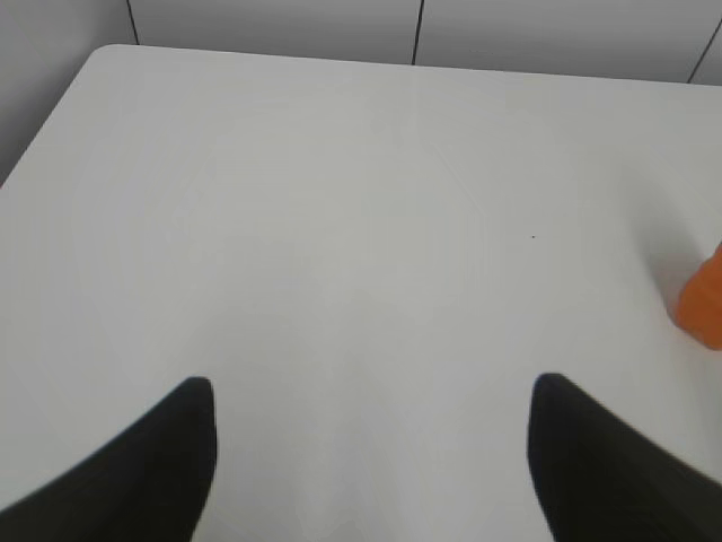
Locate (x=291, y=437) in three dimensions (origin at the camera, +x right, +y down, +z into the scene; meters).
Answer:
(-0.044, 0.117, 0.353)

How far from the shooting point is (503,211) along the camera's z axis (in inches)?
20.19

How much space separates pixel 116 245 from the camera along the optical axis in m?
0.46

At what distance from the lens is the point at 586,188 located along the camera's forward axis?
54.4cm

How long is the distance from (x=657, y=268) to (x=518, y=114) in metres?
0.24

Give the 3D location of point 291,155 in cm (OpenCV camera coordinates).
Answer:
(-7.0, -9.7, 55.5)

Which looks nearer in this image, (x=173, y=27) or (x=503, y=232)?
(x=503, y=232)

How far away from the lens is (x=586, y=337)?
0.42m

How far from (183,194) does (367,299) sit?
20.2cm

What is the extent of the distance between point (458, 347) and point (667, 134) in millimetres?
391

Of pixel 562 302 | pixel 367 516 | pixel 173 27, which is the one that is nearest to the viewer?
pixel 367 516

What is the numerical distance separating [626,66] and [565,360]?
51.7 centimetres

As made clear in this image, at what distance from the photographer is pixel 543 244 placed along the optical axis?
1.597 feet

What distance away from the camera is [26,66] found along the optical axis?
0.57 m

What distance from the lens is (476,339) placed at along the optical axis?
414 millimetres

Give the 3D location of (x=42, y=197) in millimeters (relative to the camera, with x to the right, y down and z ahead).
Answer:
(-280, -49, 492)

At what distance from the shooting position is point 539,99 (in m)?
0.65

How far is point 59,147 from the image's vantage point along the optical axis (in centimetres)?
54.1

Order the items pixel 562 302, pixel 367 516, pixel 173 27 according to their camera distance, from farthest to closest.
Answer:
pixel 173 27
pixel 562 302
pixel 367 516

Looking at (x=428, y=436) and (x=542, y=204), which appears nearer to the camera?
(x=428, y=436)

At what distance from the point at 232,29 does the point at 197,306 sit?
1.528ft

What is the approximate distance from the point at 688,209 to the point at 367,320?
0.34 m

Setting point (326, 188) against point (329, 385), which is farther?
point (326, 188)
